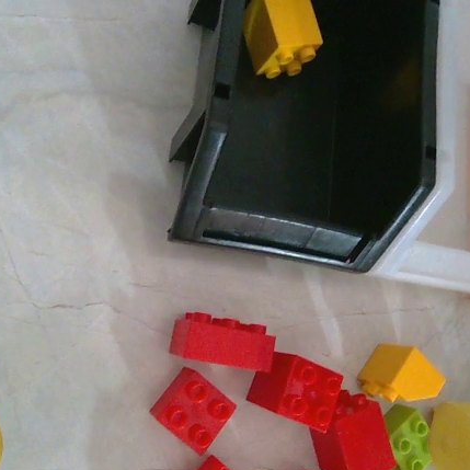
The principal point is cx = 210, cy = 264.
Estimate the offset from the camera to the red bricks in mm, expressed along x right, y down, z forward.

(6, 38, 217)

